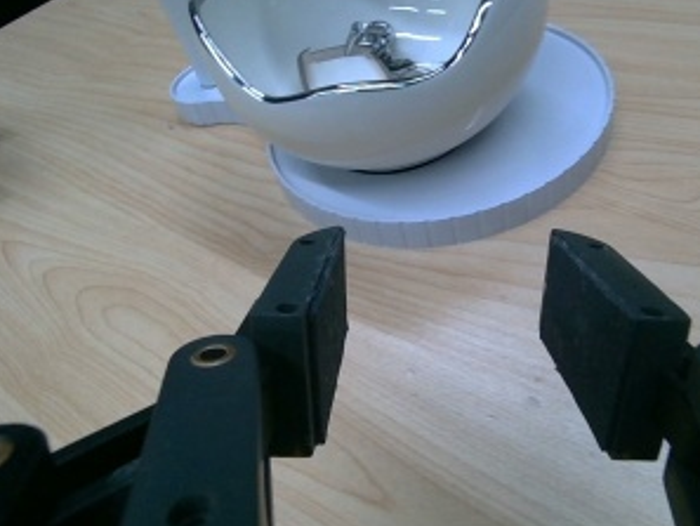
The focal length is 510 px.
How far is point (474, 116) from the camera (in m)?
0.186
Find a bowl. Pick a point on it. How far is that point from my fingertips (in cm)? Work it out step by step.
Where the fingertips would meet: pixel (445, 282), depth ≈ 11.2 cm
Bowl: pixel (368, 60), depth ≈ 24.4 cm
Ahead = object depth - fingertip depth = 24.4 - 11.2 = 13.2 cm
Right of the fingertips ≈ -2.6 cm
Down from the fingertips ≈ -9.8 cm
Straight-line distance = sqrt(ahead^2 + right^2 + down^2) = sqrt(13.2^2 + (-2.6)^2 + (-9.8)^2) = 16.6 cm
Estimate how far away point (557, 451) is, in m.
0.149
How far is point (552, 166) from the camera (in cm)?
20.6
